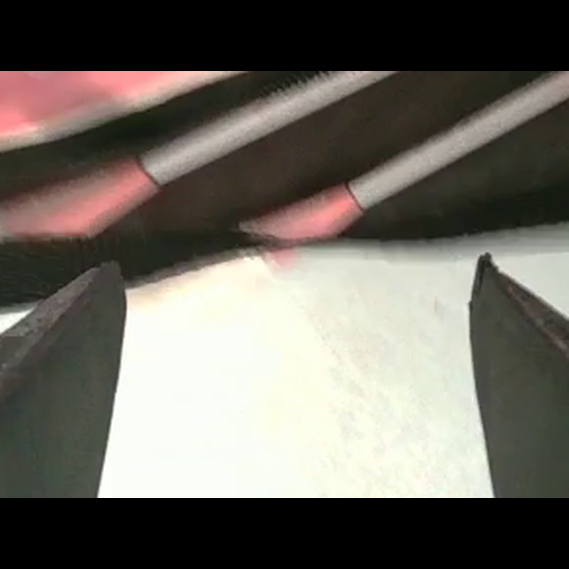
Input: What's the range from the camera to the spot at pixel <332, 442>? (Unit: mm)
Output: ~389 mm
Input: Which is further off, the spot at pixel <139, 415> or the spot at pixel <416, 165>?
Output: the spot at pixel <139, 415>
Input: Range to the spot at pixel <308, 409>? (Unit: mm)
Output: ~392 mm
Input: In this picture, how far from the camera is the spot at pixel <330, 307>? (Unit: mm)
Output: ~381 mm
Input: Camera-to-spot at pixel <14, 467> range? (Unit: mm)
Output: ~94 mm
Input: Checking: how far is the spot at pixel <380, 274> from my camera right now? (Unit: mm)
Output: ~368 mm
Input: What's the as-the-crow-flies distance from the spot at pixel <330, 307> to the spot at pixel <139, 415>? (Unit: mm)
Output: ~123 mm
